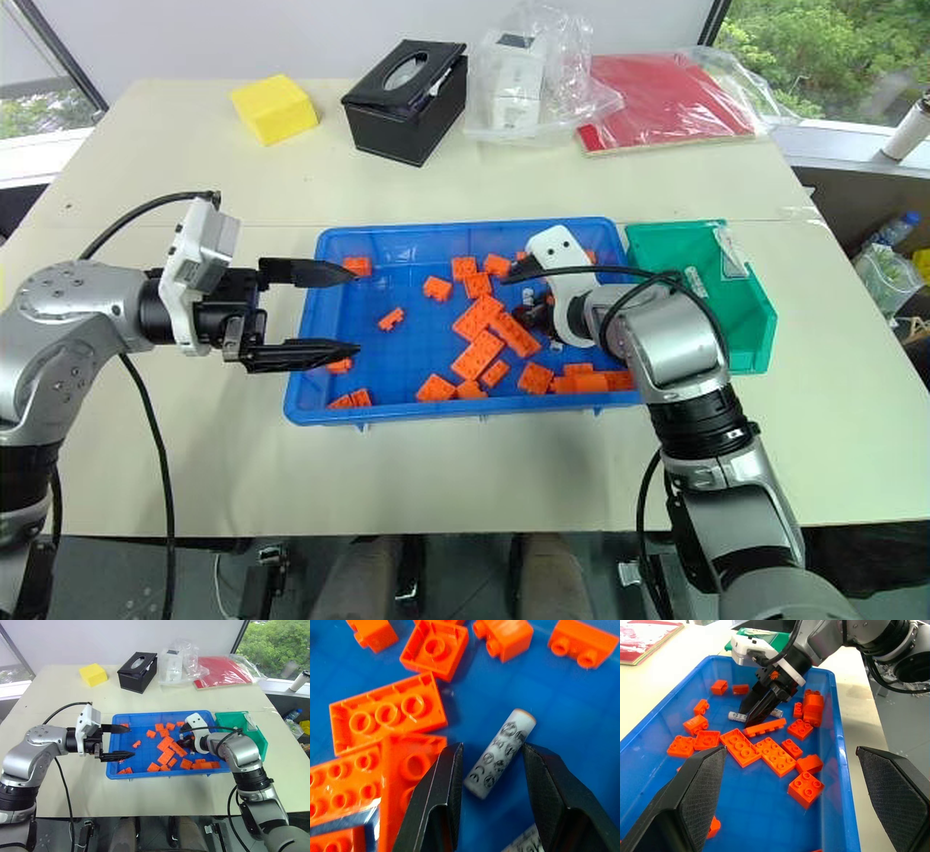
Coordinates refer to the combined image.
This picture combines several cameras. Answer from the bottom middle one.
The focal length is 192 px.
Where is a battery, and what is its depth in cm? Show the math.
Position in the image: (501, 760)
Edge pixels: (472, 792), (528, 712)
Apparent size = sqrt((528 - 472)**2 + (792 - 712)**2) = 98 px
Real size ~ 5.2 cm
Distance = focal length * real size / apparent size = 192 * 5.2 / 98 = 10.2 cm
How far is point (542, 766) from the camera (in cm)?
7.5
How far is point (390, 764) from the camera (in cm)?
8.8
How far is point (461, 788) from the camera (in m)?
0.094
